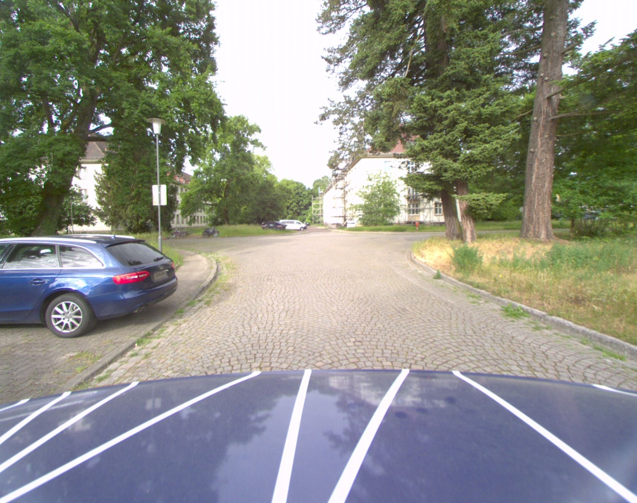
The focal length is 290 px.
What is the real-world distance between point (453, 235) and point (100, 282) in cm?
1411

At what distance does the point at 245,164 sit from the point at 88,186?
81.4 feet

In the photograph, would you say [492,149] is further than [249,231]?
No

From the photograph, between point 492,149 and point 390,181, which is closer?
point 492,149

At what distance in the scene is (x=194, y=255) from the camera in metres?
15.4

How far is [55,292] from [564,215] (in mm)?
15168

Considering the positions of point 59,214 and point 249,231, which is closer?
point 59,214

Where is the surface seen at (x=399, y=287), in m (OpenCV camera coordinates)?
(2.04, 0.88, 7.54)

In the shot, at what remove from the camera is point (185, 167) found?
26945 mm

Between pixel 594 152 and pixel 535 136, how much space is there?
267 centimetres

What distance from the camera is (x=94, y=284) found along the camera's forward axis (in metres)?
4.11

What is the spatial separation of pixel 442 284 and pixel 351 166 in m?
49.1

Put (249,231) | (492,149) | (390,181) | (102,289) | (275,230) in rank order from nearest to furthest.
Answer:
(102,289)
(492,149)
(249,231)
(275,230)
(390,181)

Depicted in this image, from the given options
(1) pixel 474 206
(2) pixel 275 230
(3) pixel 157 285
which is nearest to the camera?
(3) pixel 157 285

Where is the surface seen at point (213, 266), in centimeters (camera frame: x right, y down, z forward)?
(-404, 56, 1103)

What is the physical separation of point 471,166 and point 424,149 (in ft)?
6.02

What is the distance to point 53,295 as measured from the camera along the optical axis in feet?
13.1

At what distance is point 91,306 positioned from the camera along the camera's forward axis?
4.02 m

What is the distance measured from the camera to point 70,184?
1826 centimetres

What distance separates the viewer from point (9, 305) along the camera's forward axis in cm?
392

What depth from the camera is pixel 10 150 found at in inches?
584

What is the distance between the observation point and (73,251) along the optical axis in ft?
13.9

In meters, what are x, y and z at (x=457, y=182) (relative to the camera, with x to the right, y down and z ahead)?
(5.53, -2.79, 11.57)
